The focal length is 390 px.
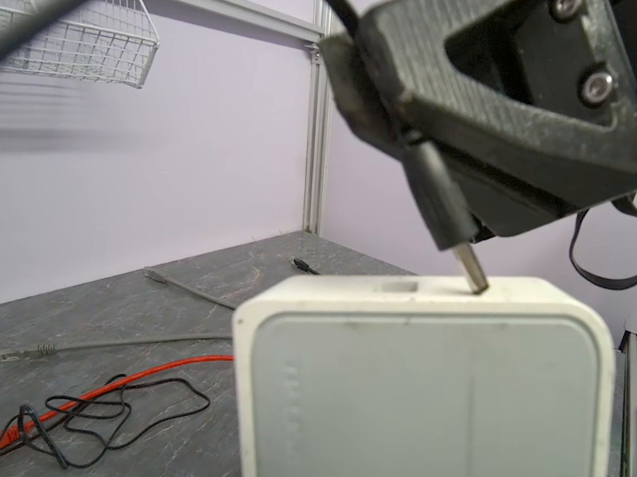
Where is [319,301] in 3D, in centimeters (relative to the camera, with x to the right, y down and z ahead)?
(0.1, 1.0, 7.1)

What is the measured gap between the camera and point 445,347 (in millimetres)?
64

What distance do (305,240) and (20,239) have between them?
1.483ft

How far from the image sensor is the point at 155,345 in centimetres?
51.4

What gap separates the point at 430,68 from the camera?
0.216 ft

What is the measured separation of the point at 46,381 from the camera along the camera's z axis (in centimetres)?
45.5

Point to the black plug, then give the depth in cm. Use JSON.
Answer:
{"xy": [443, 204], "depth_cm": 6.7}

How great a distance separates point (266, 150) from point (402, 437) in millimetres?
840

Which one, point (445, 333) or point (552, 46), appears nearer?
point (445, 333)

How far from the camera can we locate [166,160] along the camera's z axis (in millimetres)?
727

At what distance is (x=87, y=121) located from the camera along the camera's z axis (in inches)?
25.29

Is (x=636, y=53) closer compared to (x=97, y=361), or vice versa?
(x=636, y=53)

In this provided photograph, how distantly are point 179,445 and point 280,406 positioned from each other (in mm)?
352

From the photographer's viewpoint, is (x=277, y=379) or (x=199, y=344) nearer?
(x=277, y=379)

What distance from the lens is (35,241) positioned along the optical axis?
2.043 ft

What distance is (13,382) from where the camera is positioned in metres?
0.452

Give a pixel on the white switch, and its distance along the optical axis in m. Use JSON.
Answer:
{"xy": [423, 434], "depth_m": 0.066}

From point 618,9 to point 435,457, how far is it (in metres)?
0.116

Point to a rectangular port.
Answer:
(399, 286)

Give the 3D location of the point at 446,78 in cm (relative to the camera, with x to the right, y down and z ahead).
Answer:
(2.3, -2.6, 6.7)
